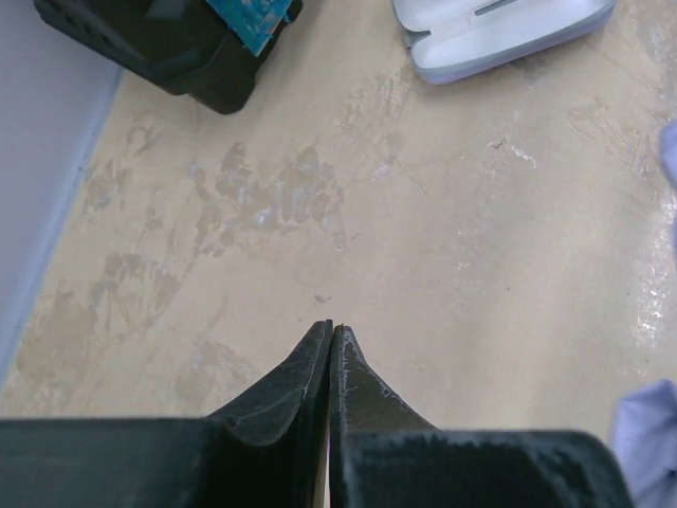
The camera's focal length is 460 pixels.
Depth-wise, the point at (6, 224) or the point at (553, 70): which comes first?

point at (553, 70)

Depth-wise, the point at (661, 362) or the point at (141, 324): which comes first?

point at (661, 362)

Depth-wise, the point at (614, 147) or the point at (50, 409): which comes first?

point at (614, 147)

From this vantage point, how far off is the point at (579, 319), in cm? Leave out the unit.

39.0

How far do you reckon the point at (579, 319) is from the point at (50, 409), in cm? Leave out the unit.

56.8

